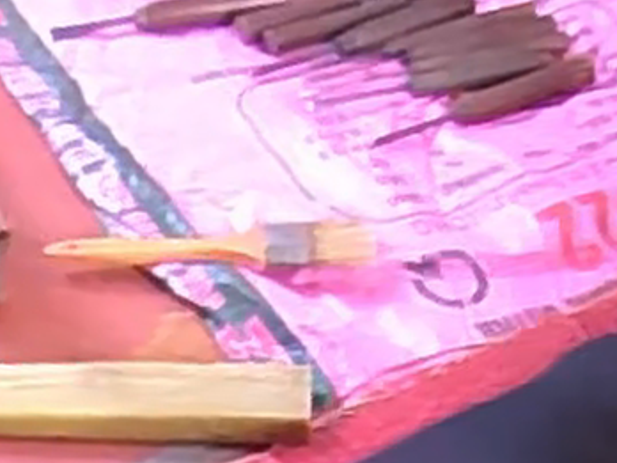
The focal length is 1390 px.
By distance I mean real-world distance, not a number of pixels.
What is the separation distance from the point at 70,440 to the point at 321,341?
0.457ft

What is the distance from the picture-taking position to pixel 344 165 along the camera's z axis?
84.6 cm

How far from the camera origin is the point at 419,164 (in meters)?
0.846

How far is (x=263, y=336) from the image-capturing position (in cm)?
73.3

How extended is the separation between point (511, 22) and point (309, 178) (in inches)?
8.63

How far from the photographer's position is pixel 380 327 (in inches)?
29.21

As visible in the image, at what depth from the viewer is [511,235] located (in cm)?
79.4

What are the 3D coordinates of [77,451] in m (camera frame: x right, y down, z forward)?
(-0.112, 0.107, 0.682)

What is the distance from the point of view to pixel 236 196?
32.27 inches

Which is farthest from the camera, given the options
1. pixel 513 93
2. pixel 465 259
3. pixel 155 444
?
pixel 513 93

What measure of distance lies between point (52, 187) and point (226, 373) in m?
0.195

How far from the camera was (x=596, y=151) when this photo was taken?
85.9 cm

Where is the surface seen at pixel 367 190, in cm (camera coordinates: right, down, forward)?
(3.6, -2.4, 82.6)

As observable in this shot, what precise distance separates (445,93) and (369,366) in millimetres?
249

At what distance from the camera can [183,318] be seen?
0.753 m

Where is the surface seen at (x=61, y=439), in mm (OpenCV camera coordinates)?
(-120, 101, 681)

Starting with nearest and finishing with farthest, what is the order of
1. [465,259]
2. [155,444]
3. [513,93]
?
[155,444] < [465,259] < [513,93]

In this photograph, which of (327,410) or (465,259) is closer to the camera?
(327,410)

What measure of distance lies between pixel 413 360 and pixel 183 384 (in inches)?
4.77

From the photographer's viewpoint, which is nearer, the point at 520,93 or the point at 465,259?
the point at 465,259

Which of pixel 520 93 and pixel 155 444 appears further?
pixel 520 93

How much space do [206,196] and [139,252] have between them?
0.210ft

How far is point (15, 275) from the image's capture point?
0.758 metres
